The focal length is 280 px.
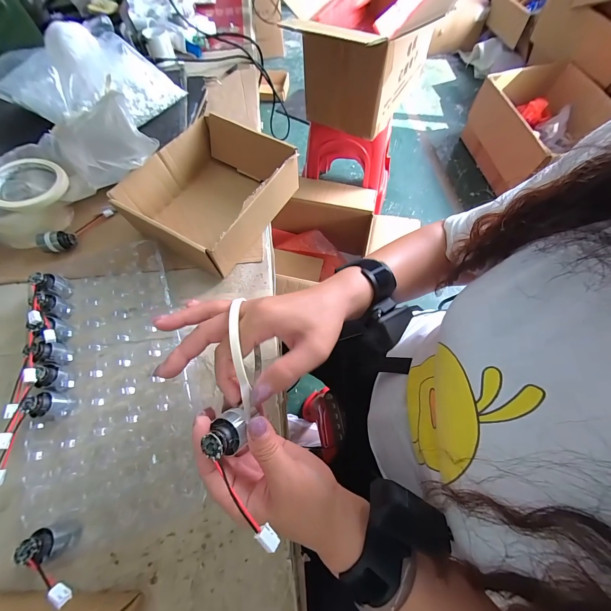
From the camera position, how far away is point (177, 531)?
0.280m

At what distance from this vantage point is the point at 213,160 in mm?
485

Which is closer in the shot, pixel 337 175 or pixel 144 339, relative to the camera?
pixel 144 339

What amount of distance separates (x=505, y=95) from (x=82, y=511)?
6.350ft

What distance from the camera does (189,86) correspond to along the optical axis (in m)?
0.527

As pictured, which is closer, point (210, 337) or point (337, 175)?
point (210, 337)

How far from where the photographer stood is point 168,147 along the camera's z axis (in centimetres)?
41.6

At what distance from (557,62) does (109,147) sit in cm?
183.1

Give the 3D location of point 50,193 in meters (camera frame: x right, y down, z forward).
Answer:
(-0.354, -0.156, 0.386)

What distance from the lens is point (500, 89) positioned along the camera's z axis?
129.0cm

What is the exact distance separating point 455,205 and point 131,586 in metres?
1.594

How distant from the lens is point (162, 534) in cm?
27.9

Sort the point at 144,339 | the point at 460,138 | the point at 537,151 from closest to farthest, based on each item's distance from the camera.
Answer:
1. the point at 144,339
2. the point at 537,151
3. the point at 460,138

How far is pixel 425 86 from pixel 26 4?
190.4 centimetres

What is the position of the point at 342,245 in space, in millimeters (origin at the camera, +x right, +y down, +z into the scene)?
(155, -254, 1176)

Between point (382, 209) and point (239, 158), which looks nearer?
point (239, 158)

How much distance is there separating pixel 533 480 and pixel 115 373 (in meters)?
0.410

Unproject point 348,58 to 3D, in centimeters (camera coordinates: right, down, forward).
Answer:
(10.3, -58.7, 66.2)

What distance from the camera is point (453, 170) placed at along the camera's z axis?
56.83 inches

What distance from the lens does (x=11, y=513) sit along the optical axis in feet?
0.952

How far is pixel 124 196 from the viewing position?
39.2cm

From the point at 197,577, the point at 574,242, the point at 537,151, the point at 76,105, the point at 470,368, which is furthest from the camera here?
the point at 537,151

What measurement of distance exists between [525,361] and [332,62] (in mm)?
793
